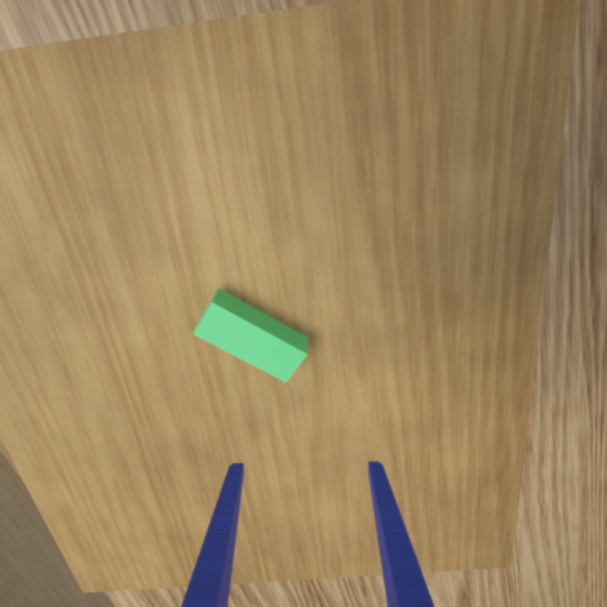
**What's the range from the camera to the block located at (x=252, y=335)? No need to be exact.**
About 21 cm.

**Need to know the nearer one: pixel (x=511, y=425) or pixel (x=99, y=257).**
Pixel (x=99, y=257).

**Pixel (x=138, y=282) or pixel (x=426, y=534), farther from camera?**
Pixel (x=426, y=534).

